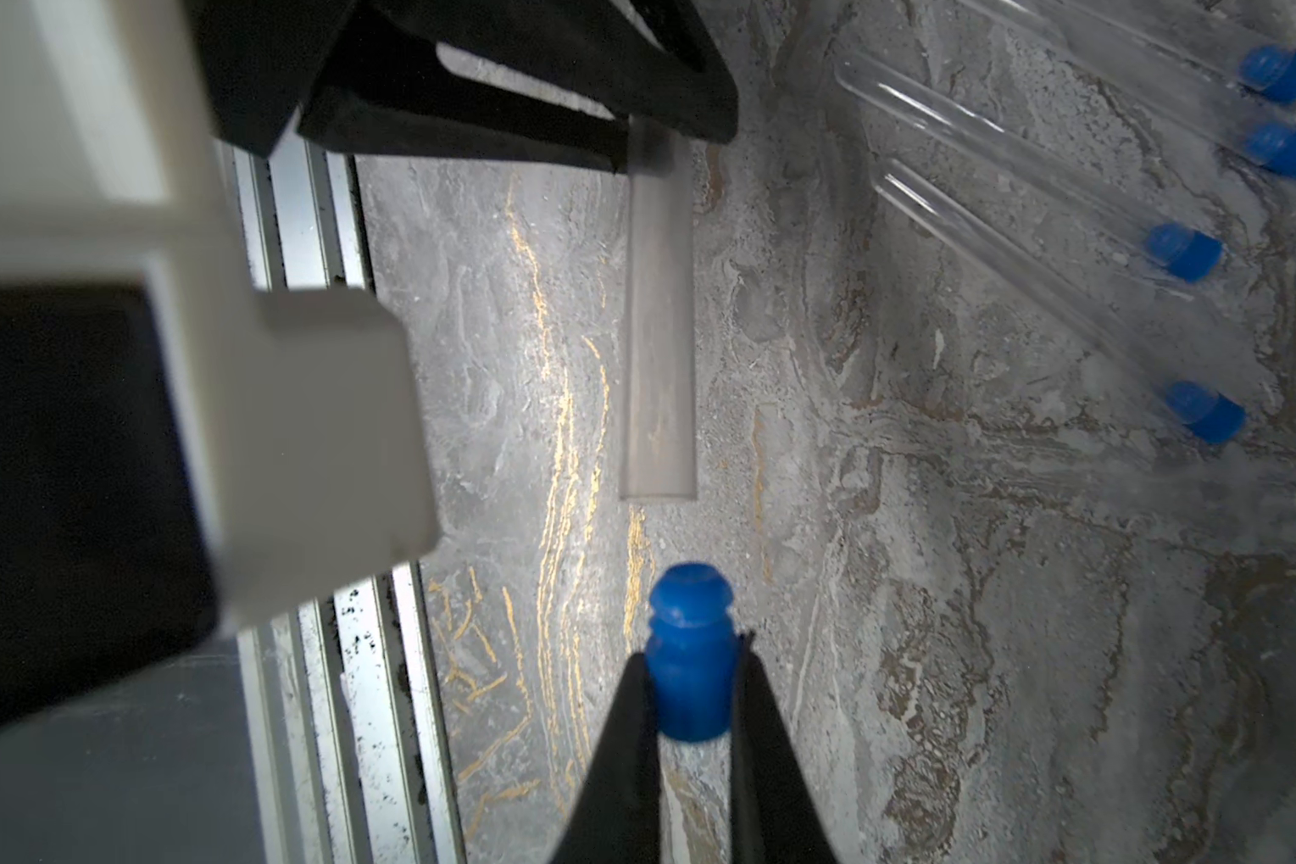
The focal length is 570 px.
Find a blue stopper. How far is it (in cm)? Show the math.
Pixel: (691, 661)
Endpoints: (645, 652), (736, 652)
Size in pixels = 736 - 645 = 91 px
Actual size ~ 1.4 cm
Depth = focal length * actual size / size in pixels = 570 * 1.4 / 91 = 8.8 cm
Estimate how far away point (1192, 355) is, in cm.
22.4
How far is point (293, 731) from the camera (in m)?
0.248
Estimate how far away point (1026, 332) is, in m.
0.231
